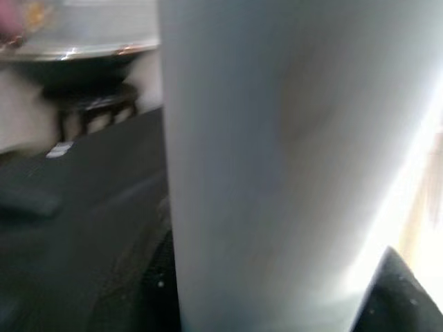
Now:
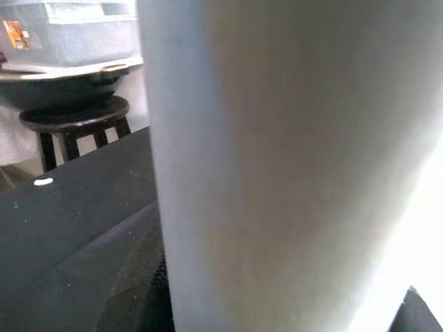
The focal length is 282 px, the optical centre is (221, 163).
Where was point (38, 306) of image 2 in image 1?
[51, 263]
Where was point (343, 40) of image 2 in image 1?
out of view
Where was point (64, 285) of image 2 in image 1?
[77, 245]
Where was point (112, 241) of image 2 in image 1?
[125, 206]
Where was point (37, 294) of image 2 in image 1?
[50, 252]
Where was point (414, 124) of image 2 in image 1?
out of view
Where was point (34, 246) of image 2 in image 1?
[47, 210]
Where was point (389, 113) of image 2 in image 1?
out of view
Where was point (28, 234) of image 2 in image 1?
[40, 199]
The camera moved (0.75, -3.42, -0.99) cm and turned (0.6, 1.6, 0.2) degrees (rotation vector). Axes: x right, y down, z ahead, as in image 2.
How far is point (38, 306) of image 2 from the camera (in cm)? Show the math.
Match in image 1: (51, 263)
Lens distortion: small
Corrected for the turn = (51, 263) rotated by (-0.6, -1.6, -0.2) degrees = (40, 269)
Shift in y = 269 - 306 = -37 px
Pixels from centre = 269 - 163 = 106 px
Depth = (focal length * move down - pixels from centre * move ahead) / shift = (282 * (-3.42) - 106 * (-0.99)) / (-37) = (-964.44 - (-104.94)) / (-37) = -859.5 / (-37) = 23.2 cm
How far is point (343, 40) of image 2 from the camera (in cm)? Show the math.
Match in image 1: out of view, so can't triangulate
Depth ~ 4.0 cm
